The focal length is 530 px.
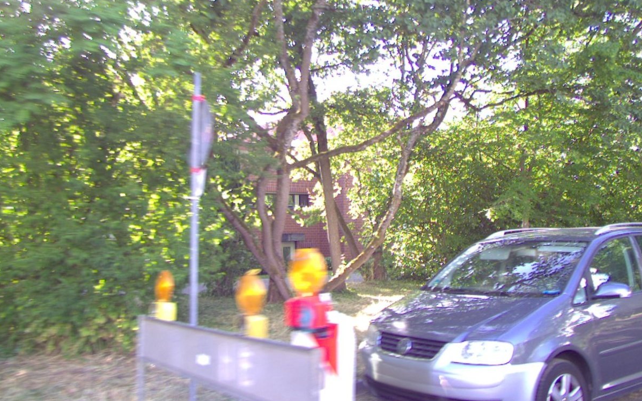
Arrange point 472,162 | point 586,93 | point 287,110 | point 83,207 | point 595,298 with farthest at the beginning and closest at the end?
point 472,162 > point 586,93 > point 287,110 > point 83,207 > point 595,298

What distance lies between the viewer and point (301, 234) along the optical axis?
26353 mm

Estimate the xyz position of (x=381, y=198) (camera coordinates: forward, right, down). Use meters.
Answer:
(15.45, 1.72, -0.06)

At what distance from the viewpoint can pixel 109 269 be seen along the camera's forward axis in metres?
5.59

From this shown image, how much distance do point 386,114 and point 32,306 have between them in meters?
10.7

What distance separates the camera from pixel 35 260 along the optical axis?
5.62 metres

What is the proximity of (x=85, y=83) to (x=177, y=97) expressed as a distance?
2.80 ft

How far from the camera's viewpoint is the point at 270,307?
382 inches

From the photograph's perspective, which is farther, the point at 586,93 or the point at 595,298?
the point at 586,93

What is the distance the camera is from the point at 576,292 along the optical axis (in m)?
4.29

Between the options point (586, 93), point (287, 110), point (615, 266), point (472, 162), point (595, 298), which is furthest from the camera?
point (472, 162)

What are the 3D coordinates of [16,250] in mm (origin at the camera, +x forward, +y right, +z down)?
(6142, -3625, 575)

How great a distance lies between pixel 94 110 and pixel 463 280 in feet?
13.2

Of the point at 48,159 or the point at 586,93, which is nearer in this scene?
the point at 48,159

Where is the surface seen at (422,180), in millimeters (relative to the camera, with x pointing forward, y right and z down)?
(15994, 2988, -562)

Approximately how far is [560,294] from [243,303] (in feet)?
23.8

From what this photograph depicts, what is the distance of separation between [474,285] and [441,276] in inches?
17.9

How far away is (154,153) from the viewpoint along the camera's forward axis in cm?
547

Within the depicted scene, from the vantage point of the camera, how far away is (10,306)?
6208 millimetres

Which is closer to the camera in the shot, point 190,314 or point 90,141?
point 90,141

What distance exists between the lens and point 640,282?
14.8 ft

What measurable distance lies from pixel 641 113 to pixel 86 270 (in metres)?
9.10

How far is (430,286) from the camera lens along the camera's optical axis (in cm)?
532
